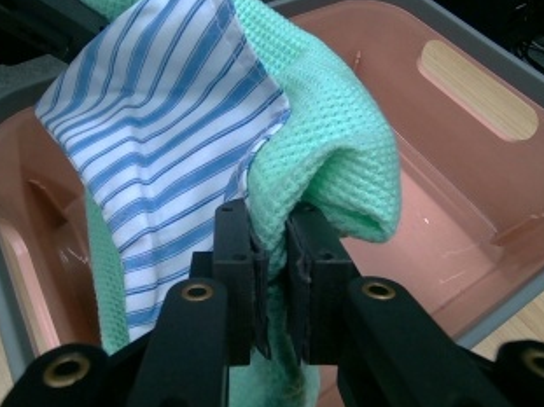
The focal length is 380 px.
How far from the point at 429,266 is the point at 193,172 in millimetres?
181

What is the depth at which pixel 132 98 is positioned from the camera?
118mm

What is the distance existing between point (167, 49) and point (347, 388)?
103mm

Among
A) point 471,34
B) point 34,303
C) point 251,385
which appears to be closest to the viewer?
point 251,385

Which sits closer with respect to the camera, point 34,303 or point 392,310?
point 392,310

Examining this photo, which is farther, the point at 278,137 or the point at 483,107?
the point at 483,107

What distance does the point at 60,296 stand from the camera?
180 millimetres

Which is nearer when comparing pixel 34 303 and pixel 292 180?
pixel 292 180

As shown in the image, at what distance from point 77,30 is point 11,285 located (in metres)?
0.091

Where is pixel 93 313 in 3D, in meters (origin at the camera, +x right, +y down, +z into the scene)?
(-0.098, 0.060, 0.198)

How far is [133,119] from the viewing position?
11.9 centimetres

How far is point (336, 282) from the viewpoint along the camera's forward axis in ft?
0.246

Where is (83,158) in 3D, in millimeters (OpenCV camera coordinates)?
(-57, -14, 109)

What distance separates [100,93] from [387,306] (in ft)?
0.333

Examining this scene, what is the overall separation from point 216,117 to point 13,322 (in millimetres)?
94

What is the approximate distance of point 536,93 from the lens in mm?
212

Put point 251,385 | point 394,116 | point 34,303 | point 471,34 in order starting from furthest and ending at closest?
1. point 394,116
2. point 471,34
3. point 34,303
4. point 251,385

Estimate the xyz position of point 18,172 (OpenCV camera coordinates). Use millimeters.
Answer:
(-130, -16, 182)

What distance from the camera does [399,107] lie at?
0.283 m

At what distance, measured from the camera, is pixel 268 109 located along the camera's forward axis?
0.346 ft

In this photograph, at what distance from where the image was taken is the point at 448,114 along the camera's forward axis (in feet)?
0.838

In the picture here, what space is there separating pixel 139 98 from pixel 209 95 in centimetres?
2.4

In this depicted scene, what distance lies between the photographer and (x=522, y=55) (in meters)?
1.498
